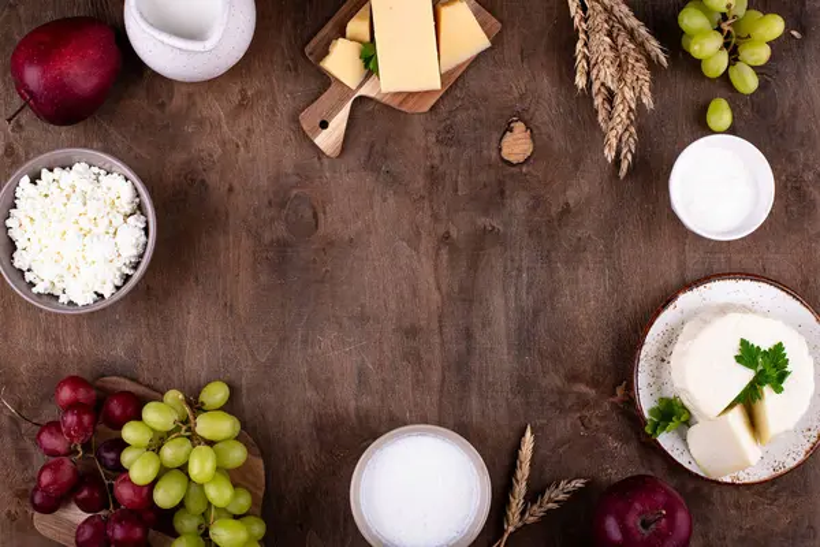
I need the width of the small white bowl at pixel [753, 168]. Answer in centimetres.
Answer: roughly 7.2 cm
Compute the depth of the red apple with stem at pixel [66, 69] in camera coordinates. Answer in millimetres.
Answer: roughly 886 mm
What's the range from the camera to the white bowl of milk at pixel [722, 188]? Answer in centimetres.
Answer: roughly 92.1 cm
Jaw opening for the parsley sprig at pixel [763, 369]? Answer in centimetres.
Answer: roughly 3.6 cm
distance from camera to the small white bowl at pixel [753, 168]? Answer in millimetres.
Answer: roughly 923 mm
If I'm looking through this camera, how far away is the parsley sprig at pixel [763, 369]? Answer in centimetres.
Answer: roughly 89.1 cm
